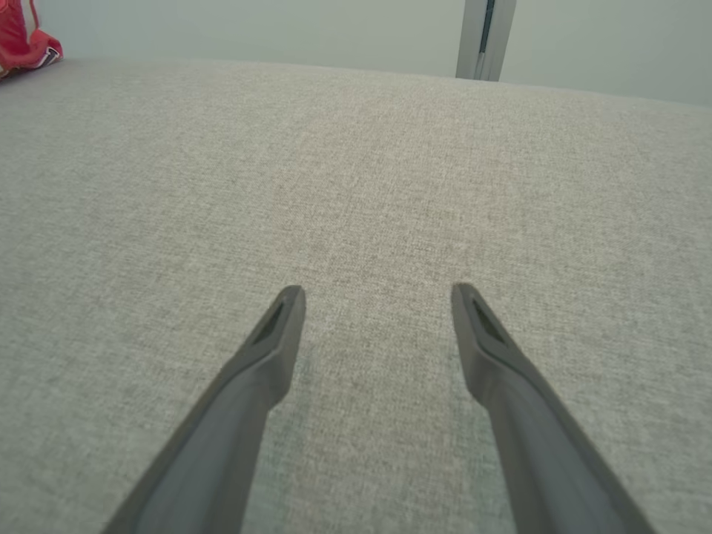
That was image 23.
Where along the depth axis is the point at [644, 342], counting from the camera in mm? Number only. 118
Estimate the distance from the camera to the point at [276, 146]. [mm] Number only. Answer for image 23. 209
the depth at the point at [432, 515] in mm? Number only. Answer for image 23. 91
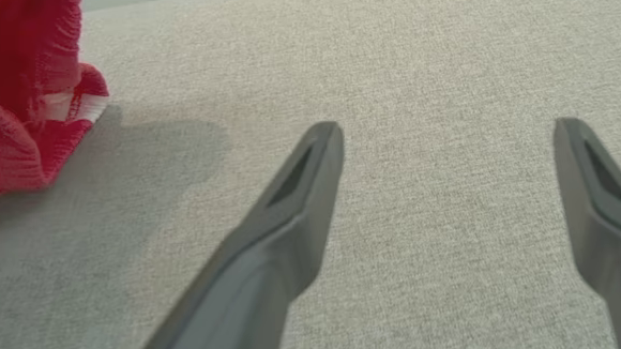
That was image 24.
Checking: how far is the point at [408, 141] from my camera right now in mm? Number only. 266
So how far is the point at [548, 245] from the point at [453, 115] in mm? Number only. 90
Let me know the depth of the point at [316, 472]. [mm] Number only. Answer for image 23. 98
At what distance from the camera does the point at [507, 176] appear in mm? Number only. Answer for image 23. 183
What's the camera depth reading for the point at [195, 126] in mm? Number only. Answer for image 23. 233
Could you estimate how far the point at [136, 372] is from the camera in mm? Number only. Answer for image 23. 118
